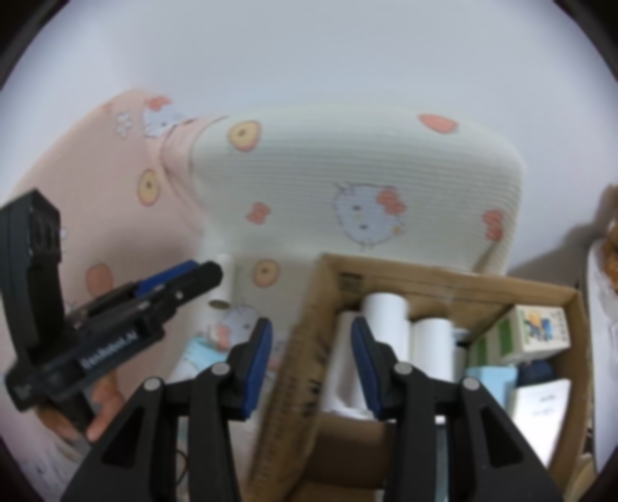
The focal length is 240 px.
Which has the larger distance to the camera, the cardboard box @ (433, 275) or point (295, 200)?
point (295, 200)
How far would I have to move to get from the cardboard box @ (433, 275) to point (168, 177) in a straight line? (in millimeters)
about 483 mm
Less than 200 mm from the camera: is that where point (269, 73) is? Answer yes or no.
no
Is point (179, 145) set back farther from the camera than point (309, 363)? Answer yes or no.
yes
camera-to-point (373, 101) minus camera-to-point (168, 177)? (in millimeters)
about -151 mm
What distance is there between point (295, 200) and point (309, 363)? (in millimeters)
about 259 mm
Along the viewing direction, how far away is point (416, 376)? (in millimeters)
about 70 mm
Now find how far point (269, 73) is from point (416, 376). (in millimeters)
about 426 mm
